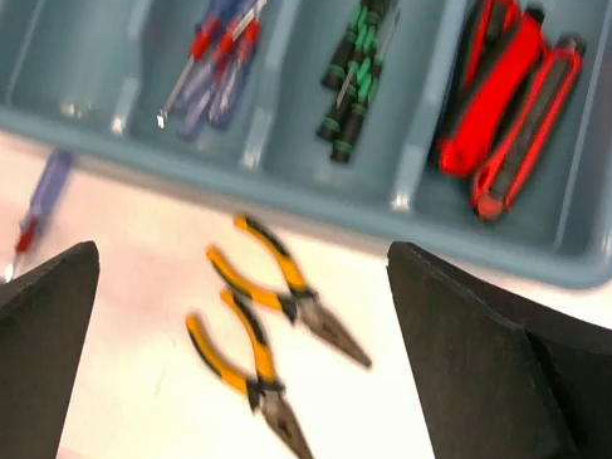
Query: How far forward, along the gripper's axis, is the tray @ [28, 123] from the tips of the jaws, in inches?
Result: 8.3 in
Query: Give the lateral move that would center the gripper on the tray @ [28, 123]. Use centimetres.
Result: left 16.9 cm
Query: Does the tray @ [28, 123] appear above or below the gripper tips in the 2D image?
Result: above
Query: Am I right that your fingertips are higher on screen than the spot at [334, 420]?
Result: yes
